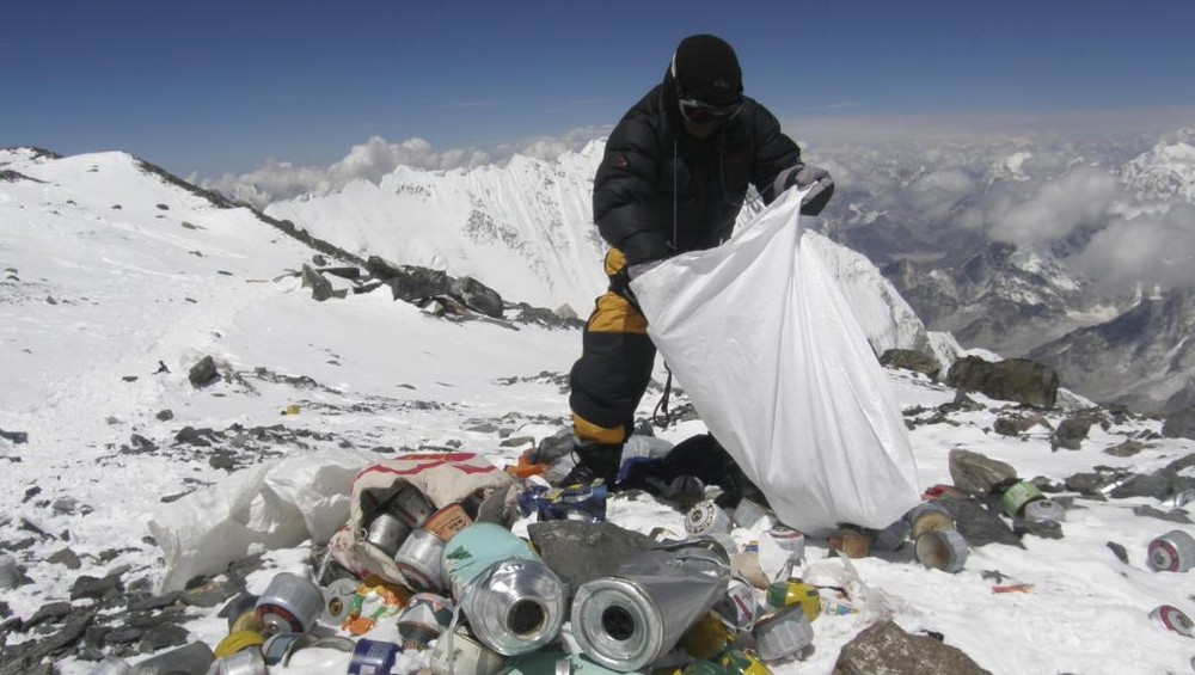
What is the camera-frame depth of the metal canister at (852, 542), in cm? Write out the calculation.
Edge pixels: (828, 542), (871, 542)
Physical span across the line of sight ≈ 21.4 cm
Span in pixels = 871 - 828 = 43 px
Focal length ≈ 750 px
Depth = focal length * physical span / span in pixels = 750 * 21.4 / 43 = 373.3 cm
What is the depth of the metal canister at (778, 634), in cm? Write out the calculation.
Edge pixels: (753, 648), (812, 628)
Physical span across the line of sight ≈ 24.1 cm
Span in pixels = sqrt((812 - 753)^2 + (648 - 628)^2) = 62 px
Depth = focal length * physical span / span in pixels = 750 * 24.1 / 62 = 291.5 cm
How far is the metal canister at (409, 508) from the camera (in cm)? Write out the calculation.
Edge pixels: (394, 493), (427, 520)
Physical span across the line of sight ≈ 20.9 cm
Span in pixels = sqrt((427 - 394)^2 + (520 - 493)^2) = 43 px
Depth = focal length * physical span / span in pixels = 750 * 20.9 / 43 = 364.5 cm
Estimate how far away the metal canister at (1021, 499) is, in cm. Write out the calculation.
Edge pixels: (1002, 511), (1036, 486)
Physical span across the line of sight ≈ 24.7 cm
Span in pixels = sqrt((1036 - 1002)^2 + (511 - 486)^2) = 42 px
Depth = focal length * physical span / span in pixels = 750 * 24.7 / 42 = 441.1 cm
